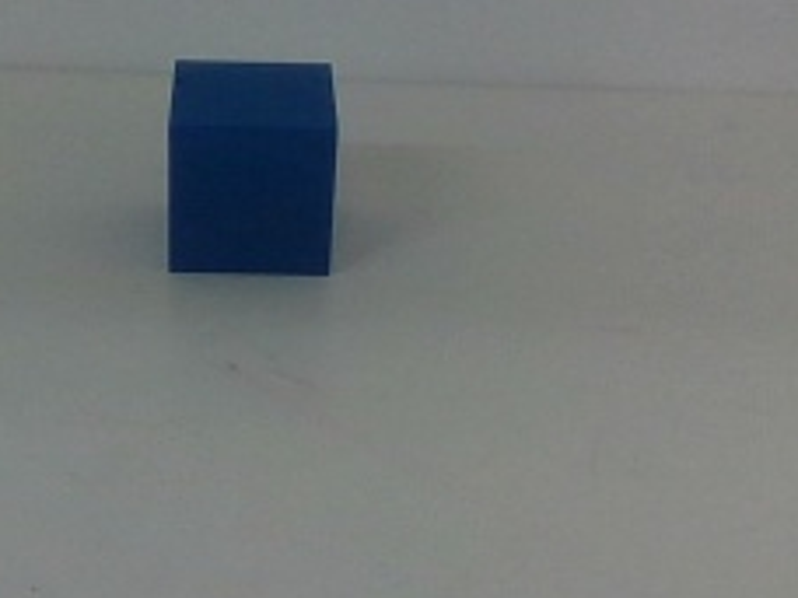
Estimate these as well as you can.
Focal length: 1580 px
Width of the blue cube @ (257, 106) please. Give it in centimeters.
4.9 centimeters
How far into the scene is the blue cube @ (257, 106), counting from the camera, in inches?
18.8 inches
